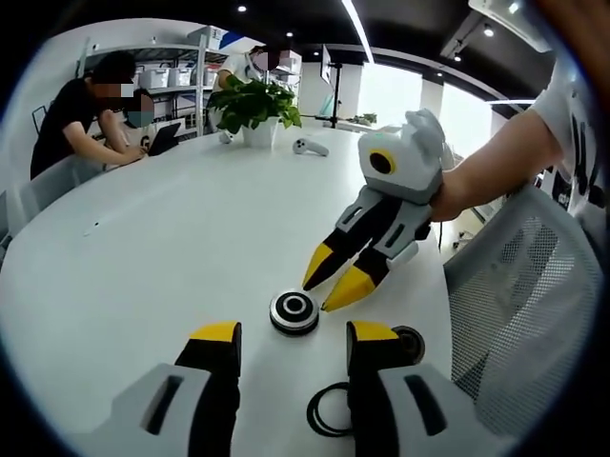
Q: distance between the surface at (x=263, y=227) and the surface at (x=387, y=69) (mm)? A straight line from the surface at (x=263, y=227) to the surface at (x=387, y=69) would be 5477 mm long.
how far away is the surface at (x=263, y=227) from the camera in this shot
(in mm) Along the camera's viewing axis, the surface at (x=263, y=227) is 287 mm out.
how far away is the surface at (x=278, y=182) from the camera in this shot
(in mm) Along the camera's viewing axis, the surface at (x=278, y=182) is 435 mm out.
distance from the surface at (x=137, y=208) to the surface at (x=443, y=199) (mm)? Straight-line distance, the surface at (x=137, y=208) to the surface at (x=443, y=199): 518 mm.
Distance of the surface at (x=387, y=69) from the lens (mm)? The surface at (x=387, y=69) lies at roughly 3411 mm from the camera.
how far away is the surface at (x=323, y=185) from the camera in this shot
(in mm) Relative to the camera, the surface at (x=323, y=185) sits at a depth of 437 mm.
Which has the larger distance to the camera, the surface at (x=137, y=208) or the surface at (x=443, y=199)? Comparing how far the surface at (x=137, y=208) and the surface at (x=443, y=199) are from the camera, the farther is the surface at (x=137, y=208).
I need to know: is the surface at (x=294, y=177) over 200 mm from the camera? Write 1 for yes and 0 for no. 1
